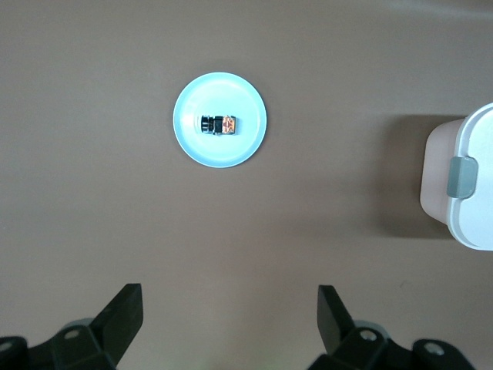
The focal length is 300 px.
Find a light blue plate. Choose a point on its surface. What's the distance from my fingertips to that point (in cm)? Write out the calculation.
Where the fingertips would meet: at (230, 301), depth ≈ 16.4 cm
Light blue plate: at (218, 92), depth ≈ 59.4 cm
Forward = object depth - fingertip depth = 59.4 - 16.4 = 43.0 cm
Right of the fingertips ≈ -5.1 cm
Down from the fingertips ≈ -25.2 cm
Straight-line distance = sqrt(forward^2 + right^2 + down^2) = sqrt(43.0^2 + (-5.1)^2 + (-25.2)^2) = 50.1 cm
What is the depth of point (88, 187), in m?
0.630
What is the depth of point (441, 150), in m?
0.532
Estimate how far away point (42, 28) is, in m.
0.585
